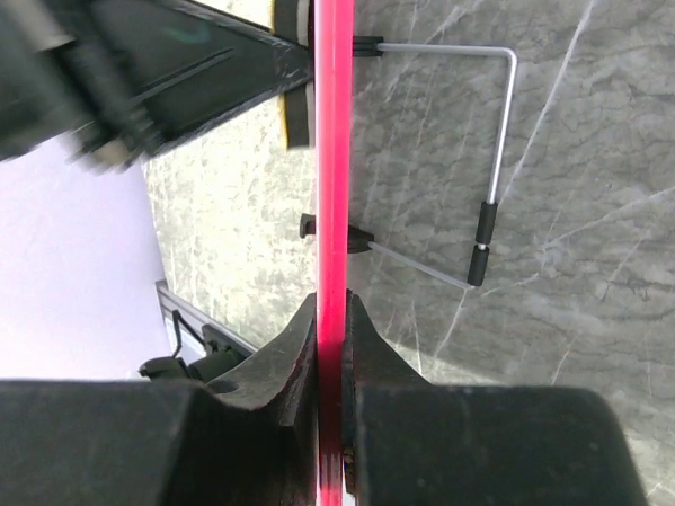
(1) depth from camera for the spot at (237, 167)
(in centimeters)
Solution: 50.5 cm
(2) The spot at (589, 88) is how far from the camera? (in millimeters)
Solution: 216 mm
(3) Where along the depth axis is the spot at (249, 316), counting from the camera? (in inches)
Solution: 23.2 in
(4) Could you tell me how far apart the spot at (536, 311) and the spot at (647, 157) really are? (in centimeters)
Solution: 10.9 cm
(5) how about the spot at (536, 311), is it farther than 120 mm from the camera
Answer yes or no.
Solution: yes
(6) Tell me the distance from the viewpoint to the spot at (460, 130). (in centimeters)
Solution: 27.9 cm
